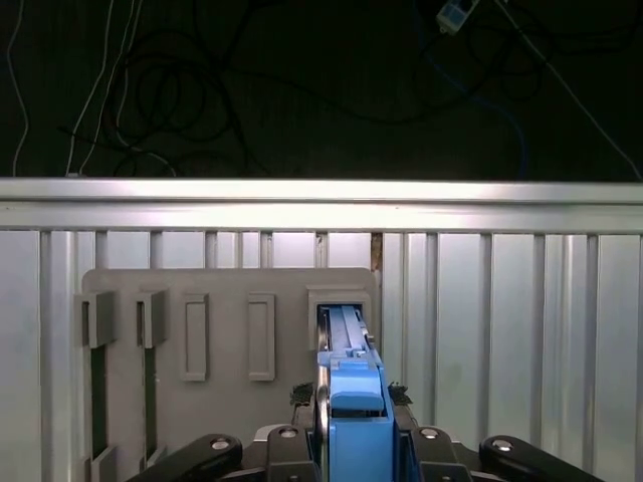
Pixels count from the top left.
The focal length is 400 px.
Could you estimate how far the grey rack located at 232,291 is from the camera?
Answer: roughly 277 mm
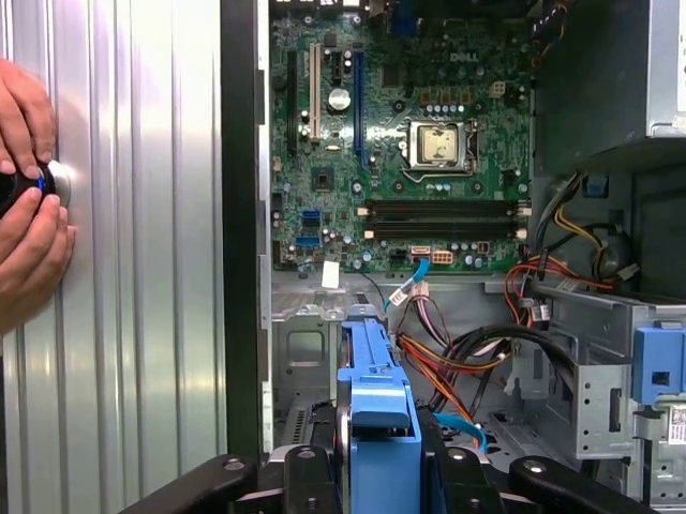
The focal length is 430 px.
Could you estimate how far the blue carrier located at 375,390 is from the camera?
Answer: roughly 130 mm
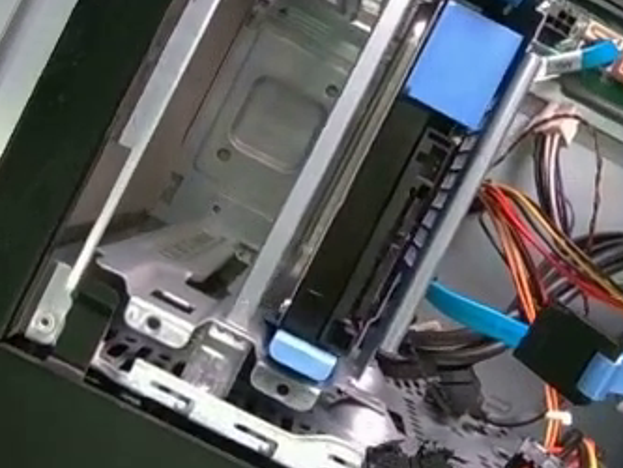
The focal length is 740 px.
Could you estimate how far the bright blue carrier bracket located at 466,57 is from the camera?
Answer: roughly 182 mm
